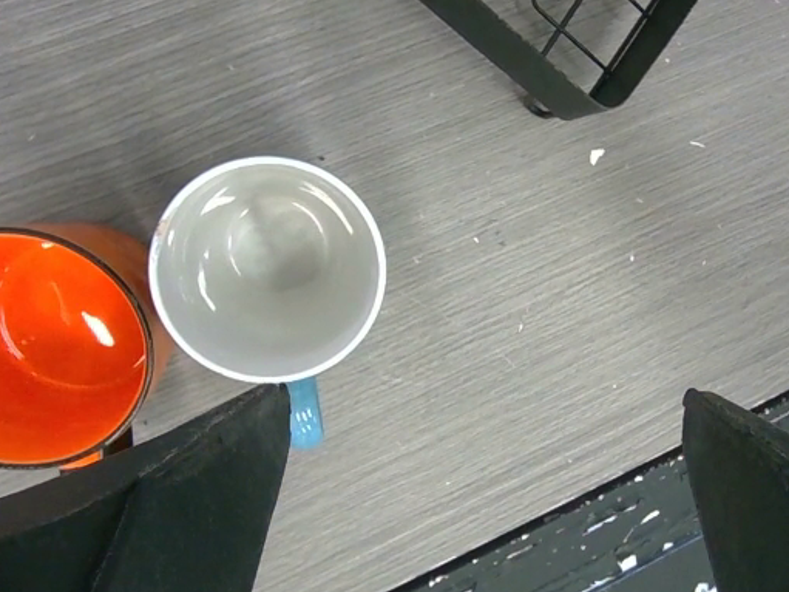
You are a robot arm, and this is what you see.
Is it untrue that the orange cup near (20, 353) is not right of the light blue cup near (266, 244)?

no

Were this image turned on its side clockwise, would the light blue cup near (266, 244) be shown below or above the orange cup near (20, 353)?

below

